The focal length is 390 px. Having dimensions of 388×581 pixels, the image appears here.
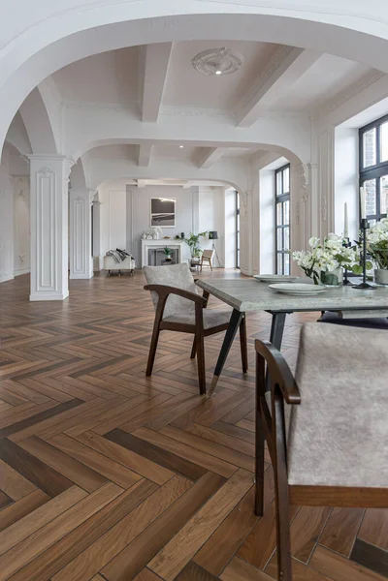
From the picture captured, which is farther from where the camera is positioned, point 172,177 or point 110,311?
point 172,177

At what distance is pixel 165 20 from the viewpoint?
8.52 feet

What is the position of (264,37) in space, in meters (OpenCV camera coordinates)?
(0.53, -1.90, 2.89)

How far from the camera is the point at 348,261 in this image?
201 cm

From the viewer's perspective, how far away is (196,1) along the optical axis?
100 inches

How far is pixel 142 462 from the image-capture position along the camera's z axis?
4.76 feet

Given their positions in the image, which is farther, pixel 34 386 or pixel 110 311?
pixel 110 311

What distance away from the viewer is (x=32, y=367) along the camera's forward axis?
8.52 feet

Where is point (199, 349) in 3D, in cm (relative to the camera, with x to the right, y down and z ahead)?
(3, 32, 213)

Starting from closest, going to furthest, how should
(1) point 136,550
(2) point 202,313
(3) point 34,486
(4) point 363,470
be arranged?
(4) point 363,470 → (1) point 136,550 → (3) point 34,486 → (2) point 202,313

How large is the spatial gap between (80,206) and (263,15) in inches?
291

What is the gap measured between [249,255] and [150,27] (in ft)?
25.4

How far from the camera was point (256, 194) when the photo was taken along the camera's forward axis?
9508mm

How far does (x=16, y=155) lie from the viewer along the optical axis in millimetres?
8969

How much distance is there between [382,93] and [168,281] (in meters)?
4.03

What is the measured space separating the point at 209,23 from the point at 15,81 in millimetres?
1372

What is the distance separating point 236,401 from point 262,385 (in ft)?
3.17

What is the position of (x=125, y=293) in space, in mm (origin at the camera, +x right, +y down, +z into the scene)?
(-1196, 59, 6754)

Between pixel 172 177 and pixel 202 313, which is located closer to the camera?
pixel 202 313

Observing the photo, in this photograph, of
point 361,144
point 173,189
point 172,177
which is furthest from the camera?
point 173,189

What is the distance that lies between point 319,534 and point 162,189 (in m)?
13.5

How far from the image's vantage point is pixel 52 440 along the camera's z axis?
1617mm

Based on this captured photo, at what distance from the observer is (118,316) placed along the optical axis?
14.9 feet
